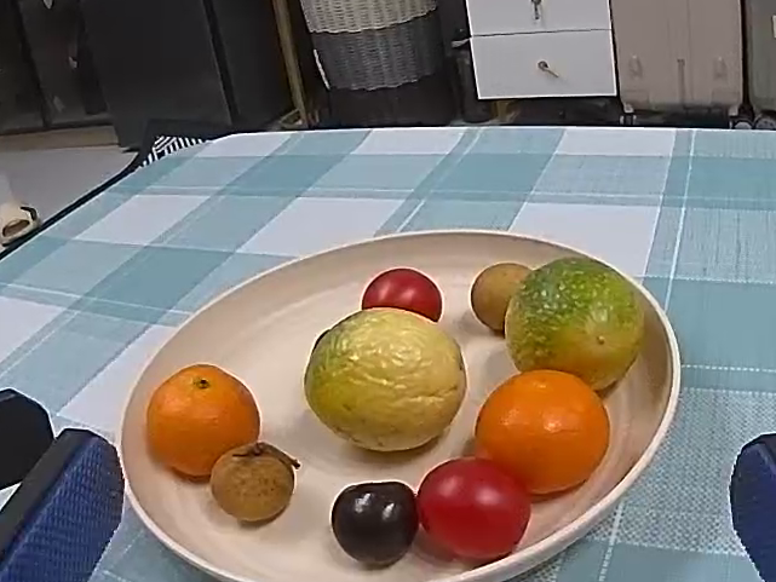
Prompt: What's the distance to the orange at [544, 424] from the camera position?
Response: about 0.232 m

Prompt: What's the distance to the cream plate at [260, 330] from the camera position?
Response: about 0.354 m

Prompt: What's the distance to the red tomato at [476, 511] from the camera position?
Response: about 0.215 m

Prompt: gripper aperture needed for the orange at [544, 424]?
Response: about 0.042 m

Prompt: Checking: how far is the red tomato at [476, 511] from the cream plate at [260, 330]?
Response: about 0.173 m

